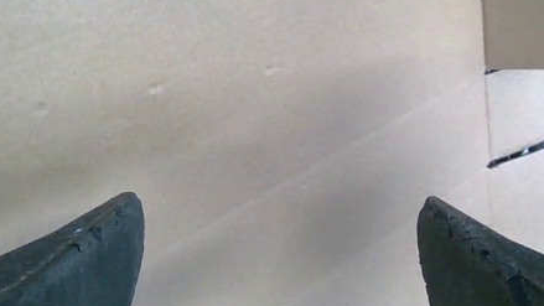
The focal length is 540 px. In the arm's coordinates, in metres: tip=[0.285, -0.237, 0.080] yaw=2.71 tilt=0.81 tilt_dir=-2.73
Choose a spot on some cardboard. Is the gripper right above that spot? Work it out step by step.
Cardboard: pixel (155, 16)
Where the gripper would land: (182, 143)
Gap right in the image ≈ -0.007 m
Gap up in the image ≈ 0.046 m
Image right, in the arm's axes = (cos(yaw), sin(yaw)) = (cos(2.71), sin(2.71)) = (-0.908, 0.418)
Image up, in the arm's axes = (-sin(yaw), cos(yaw)) = (-0.418, -0.908)
Move = gap right · image right + gap up · image up = -0.007 · (-0.908, 0.418) + 0.046 · (-0.418, -0.908) = (-0.013, -0.045) m
Target = tip + move = (0.285, -0.237) + (-0.013, -0.045) = (0.272, -0.282) m
Length of the move = √((-0.013)² + (-0.045)²) = 0.047 m
Lined up (within 0.02 m)? 0.047 ≥ 0.02, so no
